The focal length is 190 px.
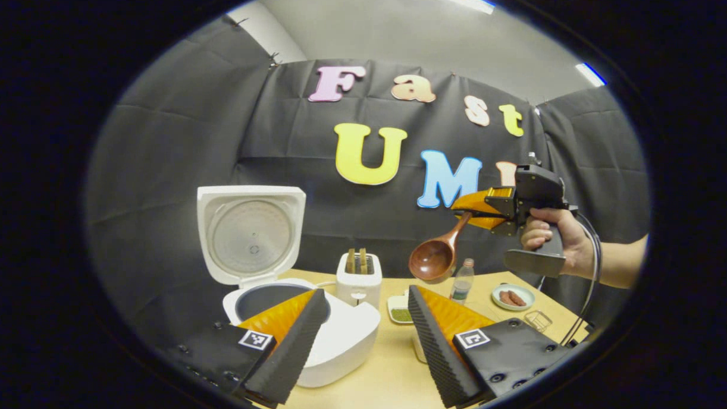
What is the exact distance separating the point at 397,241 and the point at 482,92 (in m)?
1.223

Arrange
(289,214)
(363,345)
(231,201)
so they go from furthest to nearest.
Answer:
1. (289,214)
2. (231,201)
3. (363,345)

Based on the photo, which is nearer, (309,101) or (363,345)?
(363,345)

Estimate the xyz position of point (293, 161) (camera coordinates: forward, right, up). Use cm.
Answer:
(86.3, -34.2, 24.1)

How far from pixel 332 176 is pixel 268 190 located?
53.9 centimetres

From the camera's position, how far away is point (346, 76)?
33.80 inches

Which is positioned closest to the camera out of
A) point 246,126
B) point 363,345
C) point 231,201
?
point 363,345

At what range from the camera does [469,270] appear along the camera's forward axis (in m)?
0.495

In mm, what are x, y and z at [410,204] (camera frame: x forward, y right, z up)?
(913, 233, -1)

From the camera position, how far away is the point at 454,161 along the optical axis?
893 millimetres

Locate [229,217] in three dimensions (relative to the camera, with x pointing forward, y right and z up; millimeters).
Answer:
(308, -266, -28)

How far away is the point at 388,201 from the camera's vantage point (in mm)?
905

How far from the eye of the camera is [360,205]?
0.898 meters

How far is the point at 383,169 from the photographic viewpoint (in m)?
0.893

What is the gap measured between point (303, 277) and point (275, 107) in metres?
1.018

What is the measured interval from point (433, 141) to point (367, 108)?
40.0cm

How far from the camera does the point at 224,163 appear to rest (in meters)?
0.733

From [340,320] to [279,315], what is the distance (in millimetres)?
243

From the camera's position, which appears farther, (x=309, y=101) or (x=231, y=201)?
(x=309, y=101)

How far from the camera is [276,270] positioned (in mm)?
447

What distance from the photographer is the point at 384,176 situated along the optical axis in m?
0.896

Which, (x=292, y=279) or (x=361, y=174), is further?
(x=361, y=174)

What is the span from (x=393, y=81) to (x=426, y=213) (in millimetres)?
875
